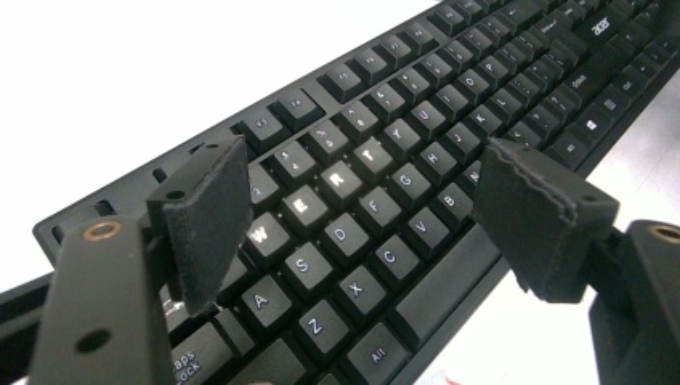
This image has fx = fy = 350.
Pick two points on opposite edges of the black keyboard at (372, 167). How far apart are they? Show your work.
Actual size ~ 13.1 cm
Opposite edges: (318, 69), (461, 326)
Size in pixels = sqrt((461 - 318)**2 + (326 - 69)**2) = 294 px
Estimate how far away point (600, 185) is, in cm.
19.1
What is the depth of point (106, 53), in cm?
17.9
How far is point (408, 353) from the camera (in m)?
0.121
